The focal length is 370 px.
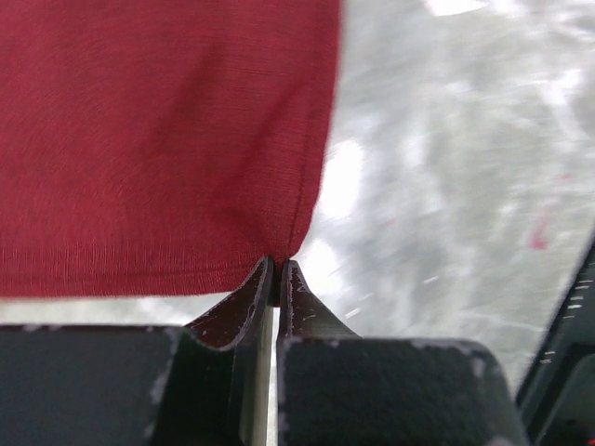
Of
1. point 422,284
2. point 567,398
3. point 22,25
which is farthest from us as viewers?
point 567,398

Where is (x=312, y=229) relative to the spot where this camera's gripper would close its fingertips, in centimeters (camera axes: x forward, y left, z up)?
(2.5, -1.4, 1.6)

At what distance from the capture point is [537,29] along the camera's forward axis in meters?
0.156

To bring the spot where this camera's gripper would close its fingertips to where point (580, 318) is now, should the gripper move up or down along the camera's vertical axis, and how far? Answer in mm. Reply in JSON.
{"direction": "down", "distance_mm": 36}

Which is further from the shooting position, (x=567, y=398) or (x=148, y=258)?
(x=567, y=398)

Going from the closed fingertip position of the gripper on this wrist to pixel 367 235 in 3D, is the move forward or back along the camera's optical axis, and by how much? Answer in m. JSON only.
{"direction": "forward", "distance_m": 0.029}

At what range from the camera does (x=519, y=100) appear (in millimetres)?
165

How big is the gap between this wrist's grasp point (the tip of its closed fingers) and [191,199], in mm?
52

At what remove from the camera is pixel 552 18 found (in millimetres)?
155

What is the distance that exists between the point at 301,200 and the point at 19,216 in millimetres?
122

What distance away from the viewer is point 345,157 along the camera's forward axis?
0.542 ft

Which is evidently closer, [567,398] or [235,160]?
[235,160]

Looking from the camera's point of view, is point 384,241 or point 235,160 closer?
point 235,160

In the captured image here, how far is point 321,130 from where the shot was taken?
6.22 inches

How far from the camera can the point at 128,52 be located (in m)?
0.143

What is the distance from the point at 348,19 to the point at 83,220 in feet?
0.464

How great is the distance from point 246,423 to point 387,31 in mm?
151

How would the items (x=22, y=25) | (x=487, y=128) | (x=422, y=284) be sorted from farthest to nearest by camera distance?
1. (x=422, y=284)
2. (x=487, y=128)
3. (x=22, y=25)

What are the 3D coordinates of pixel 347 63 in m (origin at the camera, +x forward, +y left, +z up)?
(0.153, -0.021, 0.068)

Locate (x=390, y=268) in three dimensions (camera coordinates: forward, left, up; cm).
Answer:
(18.6, -4.8, -2.2)

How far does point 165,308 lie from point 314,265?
7.7 centimetres

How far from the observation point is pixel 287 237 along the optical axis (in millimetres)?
168

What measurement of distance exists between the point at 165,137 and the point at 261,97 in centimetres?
4.4

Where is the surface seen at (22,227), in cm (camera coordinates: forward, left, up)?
(15.6, 11.8, -0.1)

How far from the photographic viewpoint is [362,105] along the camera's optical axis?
15.9cm

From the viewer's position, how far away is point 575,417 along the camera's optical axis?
8.71 inches

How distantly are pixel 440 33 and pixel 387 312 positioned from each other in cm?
13.5
